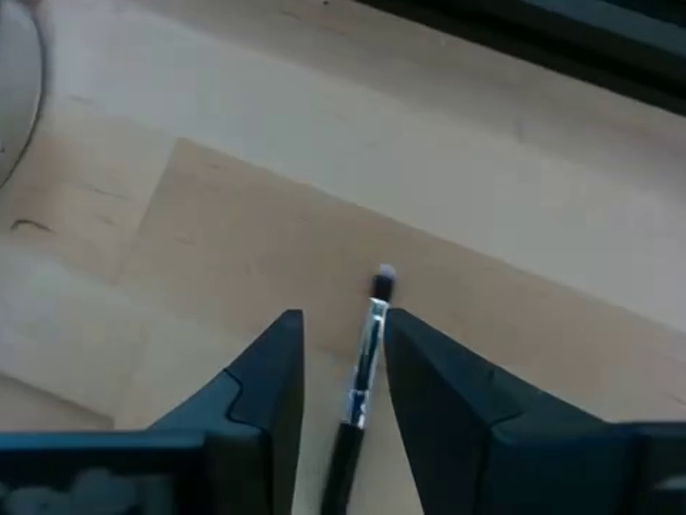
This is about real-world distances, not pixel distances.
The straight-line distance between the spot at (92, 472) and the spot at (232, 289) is 9 cm.
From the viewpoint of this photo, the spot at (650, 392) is 12 cm away.
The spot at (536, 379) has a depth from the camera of 12 cm.
